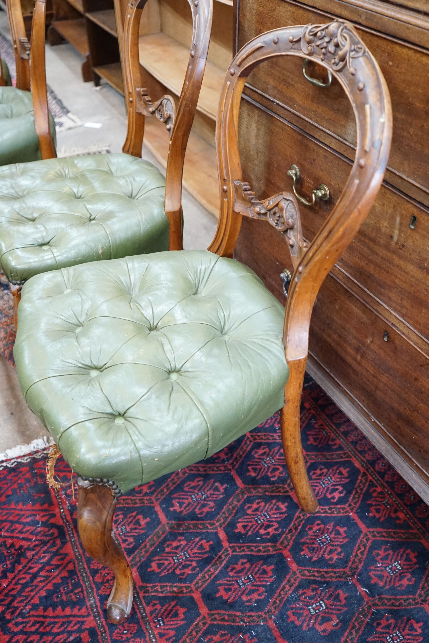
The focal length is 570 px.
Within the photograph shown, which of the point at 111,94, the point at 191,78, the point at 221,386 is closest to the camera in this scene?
the point at 221,386

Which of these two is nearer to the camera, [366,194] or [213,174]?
[366,194]

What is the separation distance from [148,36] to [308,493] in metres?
2.25

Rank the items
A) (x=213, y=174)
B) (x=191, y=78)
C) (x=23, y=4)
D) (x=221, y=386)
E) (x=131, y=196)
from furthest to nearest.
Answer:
(x=23, y=4) → (x=213, y=174) → (x=131, y=196) → (x=191, y=78) → (x=221, y=386)

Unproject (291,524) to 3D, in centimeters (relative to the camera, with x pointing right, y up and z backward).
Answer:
(18, -46, -131)

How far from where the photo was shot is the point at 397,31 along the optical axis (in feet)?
2.82

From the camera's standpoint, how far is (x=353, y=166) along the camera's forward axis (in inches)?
34.0

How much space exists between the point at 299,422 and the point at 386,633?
1.44ft

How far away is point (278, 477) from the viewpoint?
4.61 feet

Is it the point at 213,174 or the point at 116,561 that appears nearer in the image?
the point at 116,561

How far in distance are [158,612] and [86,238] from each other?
0.82m

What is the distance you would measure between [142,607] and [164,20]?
2.46 meters

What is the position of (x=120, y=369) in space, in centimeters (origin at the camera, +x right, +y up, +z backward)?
(-16, -8, -99)

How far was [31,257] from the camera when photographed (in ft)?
4.17

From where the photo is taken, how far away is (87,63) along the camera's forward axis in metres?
3.19

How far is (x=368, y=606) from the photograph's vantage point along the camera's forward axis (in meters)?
1.18

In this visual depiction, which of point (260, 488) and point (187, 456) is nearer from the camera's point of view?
point (187, 456)

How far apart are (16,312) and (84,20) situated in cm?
311

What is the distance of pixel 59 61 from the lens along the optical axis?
355cm

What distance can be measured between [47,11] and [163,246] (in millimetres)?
3110

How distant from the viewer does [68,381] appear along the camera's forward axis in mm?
975

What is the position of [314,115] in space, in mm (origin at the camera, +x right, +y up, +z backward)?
(197, 406, -1100)

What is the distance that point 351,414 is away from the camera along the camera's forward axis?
1348 millimetres
